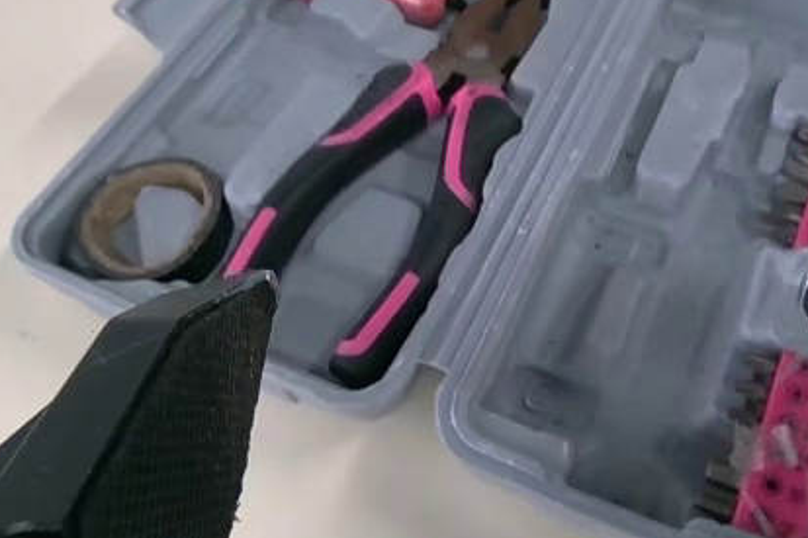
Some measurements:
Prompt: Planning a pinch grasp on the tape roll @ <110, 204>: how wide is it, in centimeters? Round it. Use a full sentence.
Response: The span of the tape roll @ <110, 204> from edge to edge is 4 centimeters.

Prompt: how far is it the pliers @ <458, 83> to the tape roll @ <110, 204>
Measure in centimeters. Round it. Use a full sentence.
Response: Going straight from the pliers @ <458, 83> to the tape roll @ <110, 204> covers 11 centimeters.

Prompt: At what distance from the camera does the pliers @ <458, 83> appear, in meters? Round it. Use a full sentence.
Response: The camera sees the pliers @ <458, 83> at a depth of 0.25 meters.

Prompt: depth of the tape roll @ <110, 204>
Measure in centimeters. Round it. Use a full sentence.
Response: In this image, the depth of the tape roll @ <110, 204> is roughly 23 centimeters.

